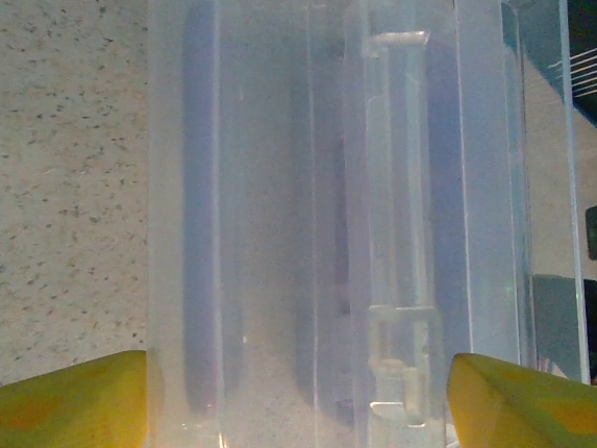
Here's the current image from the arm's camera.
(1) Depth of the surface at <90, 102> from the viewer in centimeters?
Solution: 21.6
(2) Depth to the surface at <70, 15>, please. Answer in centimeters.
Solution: 21.2
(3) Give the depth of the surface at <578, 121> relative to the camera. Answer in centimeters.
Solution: 65.1
